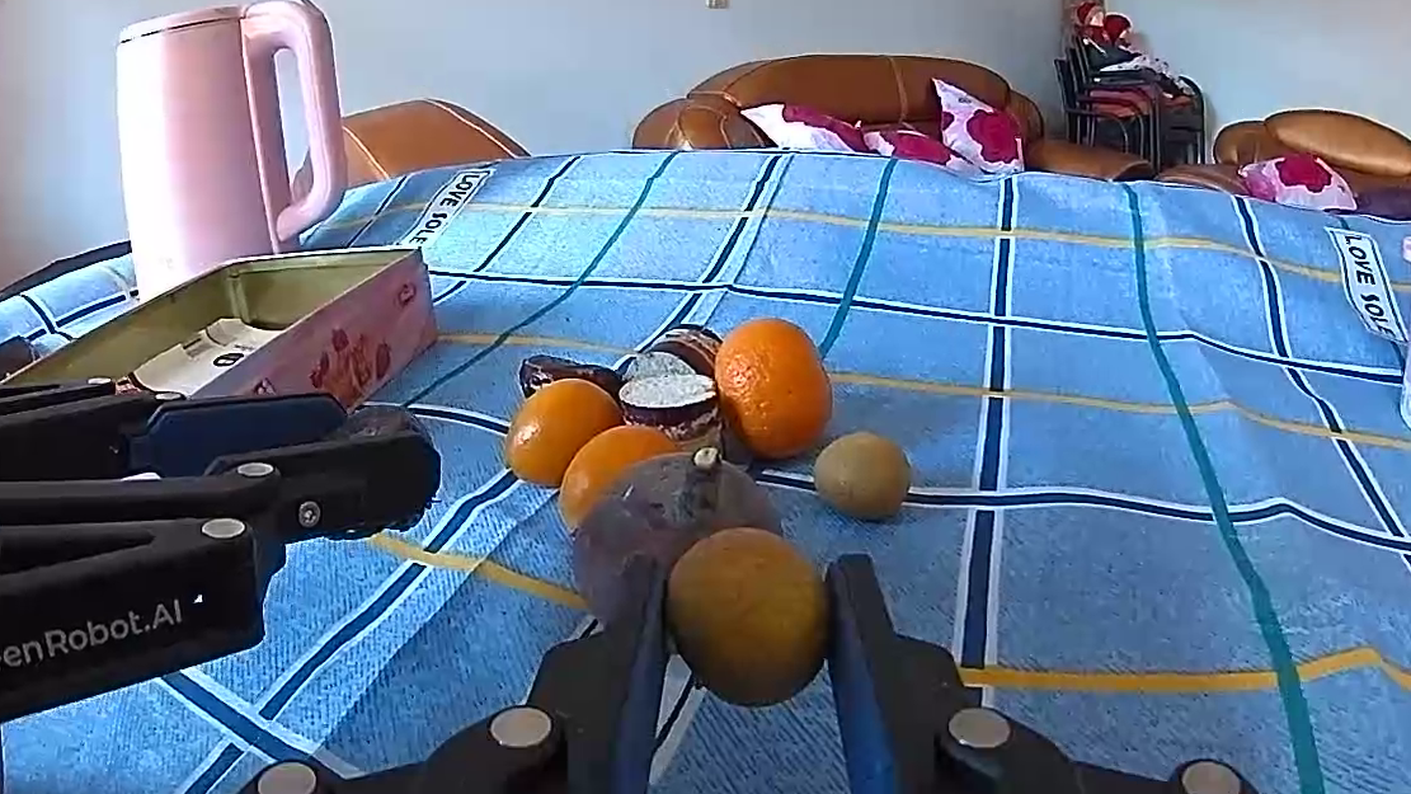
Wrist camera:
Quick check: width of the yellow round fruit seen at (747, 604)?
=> 22 mm.
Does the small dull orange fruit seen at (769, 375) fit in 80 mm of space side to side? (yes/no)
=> Yes.
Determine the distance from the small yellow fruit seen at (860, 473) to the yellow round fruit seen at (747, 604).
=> 125 mm.
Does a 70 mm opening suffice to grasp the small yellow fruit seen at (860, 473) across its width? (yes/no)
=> Yes.
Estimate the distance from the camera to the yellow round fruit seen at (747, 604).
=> 105 mm.
